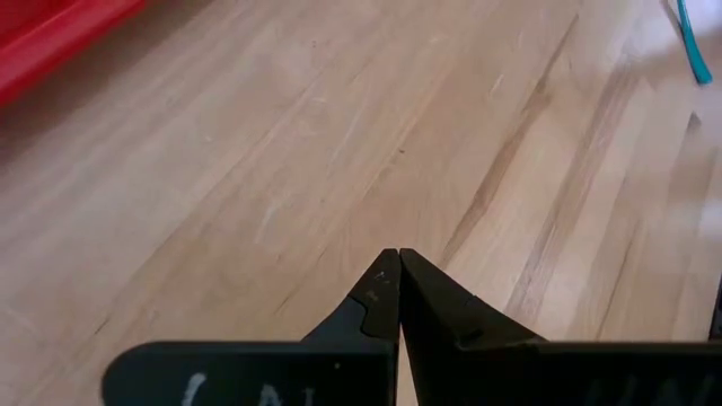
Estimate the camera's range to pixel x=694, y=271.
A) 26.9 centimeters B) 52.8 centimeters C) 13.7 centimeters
A
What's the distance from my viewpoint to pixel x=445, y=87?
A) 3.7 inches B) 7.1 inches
B
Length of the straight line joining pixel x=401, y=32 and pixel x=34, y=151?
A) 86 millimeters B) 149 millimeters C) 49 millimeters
B
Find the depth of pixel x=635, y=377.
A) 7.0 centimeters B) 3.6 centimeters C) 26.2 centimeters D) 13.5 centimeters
B
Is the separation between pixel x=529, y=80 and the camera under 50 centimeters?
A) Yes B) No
A
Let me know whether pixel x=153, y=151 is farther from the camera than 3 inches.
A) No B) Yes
B
